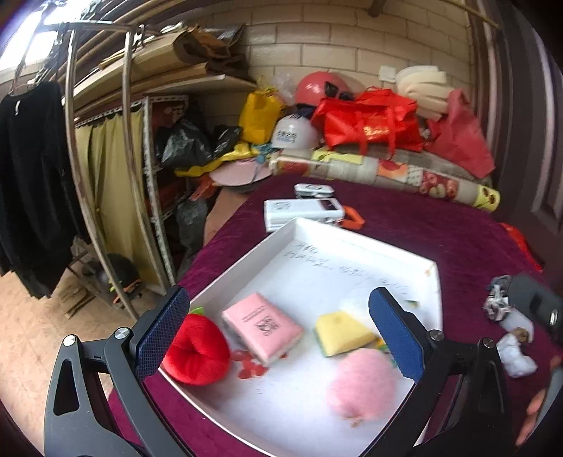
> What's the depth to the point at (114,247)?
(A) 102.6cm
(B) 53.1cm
A
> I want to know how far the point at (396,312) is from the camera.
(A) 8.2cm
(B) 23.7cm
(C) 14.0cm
A
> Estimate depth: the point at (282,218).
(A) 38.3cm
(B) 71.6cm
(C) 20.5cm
A
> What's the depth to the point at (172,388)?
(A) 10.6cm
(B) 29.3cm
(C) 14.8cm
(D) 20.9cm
C
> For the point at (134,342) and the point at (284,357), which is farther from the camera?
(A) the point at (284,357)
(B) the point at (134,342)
A
